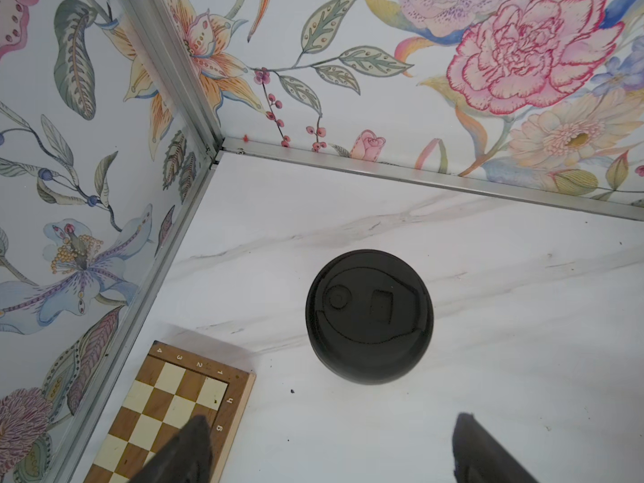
- What's the left-right separation from the fingertips to the black-lidded red cup at 370,317 (meters)?
= 0.024 to the right
- Let me know the depth of the black-lidded red cup at 370,317. (Unit: meters) Just the number.
= 0.196
